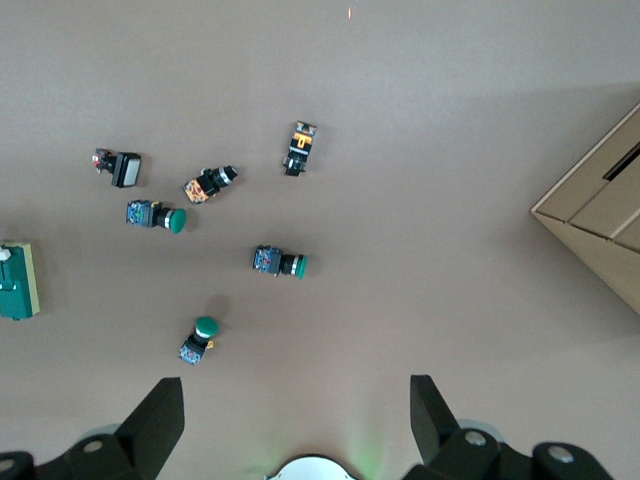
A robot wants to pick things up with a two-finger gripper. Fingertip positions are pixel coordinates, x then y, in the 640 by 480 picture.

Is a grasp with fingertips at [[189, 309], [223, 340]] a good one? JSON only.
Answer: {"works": true}

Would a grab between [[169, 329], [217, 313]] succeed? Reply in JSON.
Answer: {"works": false, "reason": "slips"}

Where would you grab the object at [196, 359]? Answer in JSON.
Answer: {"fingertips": [[185, 329], [218, 347]]}

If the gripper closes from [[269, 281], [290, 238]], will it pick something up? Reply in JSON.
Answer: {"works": true}

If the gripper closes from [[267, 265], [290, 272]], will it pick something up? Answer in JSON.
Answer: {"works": false, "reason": "too_narrow"}

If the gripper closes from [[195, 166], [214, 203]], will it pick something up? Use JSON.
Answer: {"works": true}

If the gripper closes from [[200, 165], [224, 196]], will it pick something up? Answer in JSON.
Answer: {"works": true}

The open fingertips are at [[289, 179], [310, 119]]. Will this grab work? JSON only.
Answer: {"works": true}

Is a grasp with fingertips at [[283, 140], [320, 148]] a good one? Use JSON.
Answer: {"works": true}

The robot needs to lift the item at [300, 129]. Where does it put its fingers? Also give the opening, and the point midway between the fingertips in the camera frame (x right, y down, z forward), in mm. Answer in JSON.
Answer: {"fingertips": [[283, 144], [316, 156]], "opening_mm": 49, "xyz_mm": [-32, -132, 558]}

